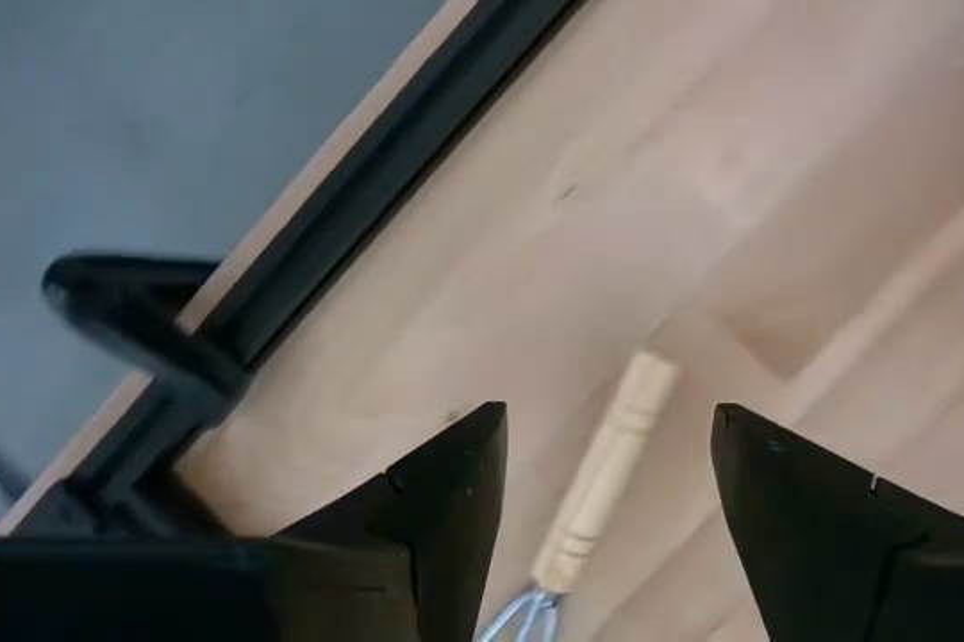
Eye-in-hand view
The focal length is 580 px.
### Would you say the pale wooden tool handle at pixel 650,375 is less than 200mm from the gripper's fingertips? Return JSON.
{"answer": true}

